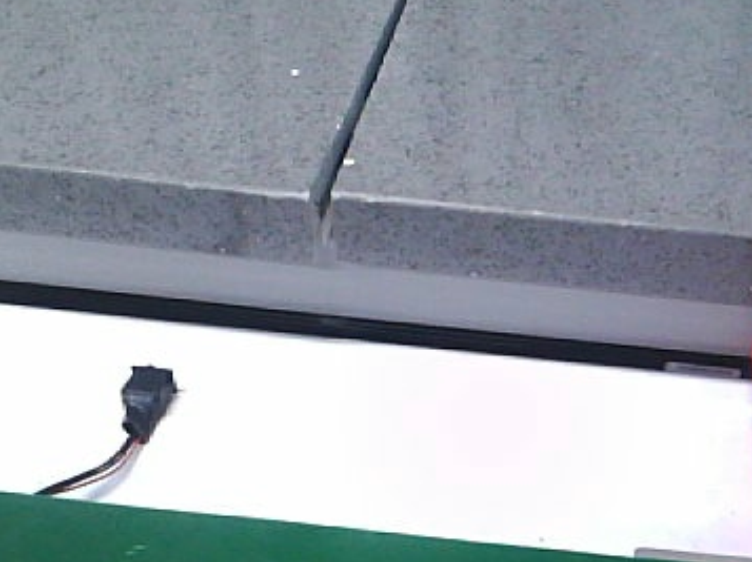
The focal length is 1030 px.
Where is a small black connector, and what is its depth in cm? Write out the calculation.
Pixel: (148, 392)
Endpoints: (128, 432), (160, 368)
Size in the image = sqrt((160 - 128)**2 + (432 - 368)**2) = 72 px
True size ~ 3.5 cm
Depth = focal length * true size / size in the image = 1030 * 3.5 / 72 = 50.1 cm
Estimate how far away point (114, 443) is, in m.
0.48
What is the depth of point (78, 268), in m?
0.54
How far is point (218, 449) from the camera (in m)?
0.48
